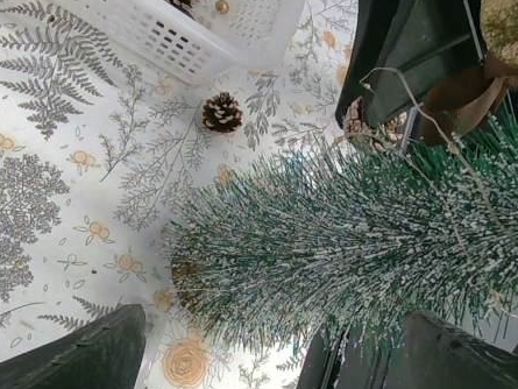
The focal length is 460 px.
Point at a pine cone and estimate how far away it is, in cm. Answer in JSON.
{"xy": [222, 114], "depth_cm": 42.3}
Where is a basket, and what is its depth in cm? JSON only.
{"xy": [248, 39], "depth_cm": 41.9}
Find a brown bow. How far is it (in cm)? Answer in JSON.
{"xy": [458, 110], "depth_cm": 20.7}
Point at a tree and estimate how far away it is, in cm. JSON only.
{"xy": [341, 238], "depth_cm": 20.8}
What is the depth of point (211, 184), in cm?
43.6
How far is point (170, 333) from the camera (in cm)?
38.3
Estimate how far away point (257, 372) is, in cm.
42.0
